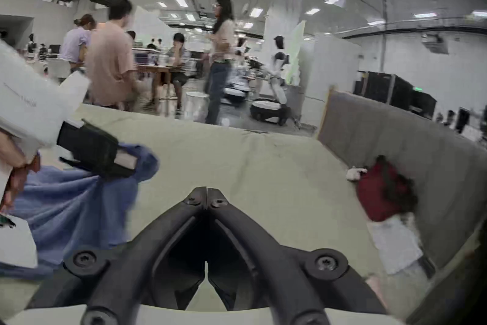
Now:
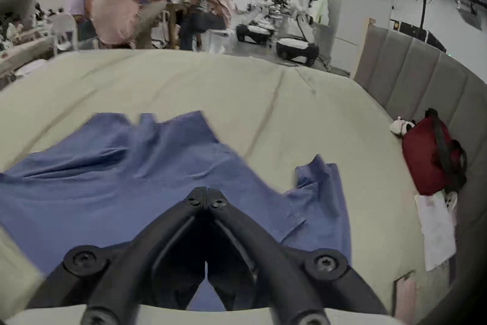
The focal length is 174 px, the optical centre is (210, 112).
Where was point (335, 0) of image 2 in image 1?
[306, 60]
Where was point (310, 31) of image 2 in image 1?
[282, 92]
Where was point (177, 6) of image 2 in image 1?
[162, 69]
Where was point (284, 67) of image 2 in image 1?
[254, 134]
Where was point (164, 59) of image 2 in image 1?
[151, 125]
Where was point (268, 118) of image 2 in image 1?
[240, 180]
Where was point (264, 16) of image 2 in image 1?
[240, 77]
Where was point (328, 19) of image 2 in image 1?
[299, 79]
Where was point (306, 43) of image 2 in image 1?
[278, 104]
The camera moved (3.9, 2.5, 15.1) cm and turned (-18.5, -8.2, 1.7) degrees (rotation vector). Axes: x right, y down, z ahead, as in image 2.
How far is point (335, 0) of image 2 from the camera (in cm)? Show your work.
In image 1: (306, 60)
Lens distortion: too large to triangulate
Estimated depth ≈ 203.5 cm
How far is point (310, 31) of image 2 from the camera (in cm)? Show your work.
In image 1: (282, 92)
Lens distortion: too large to triangulate
Estimated depth ≈ 228.8 cm
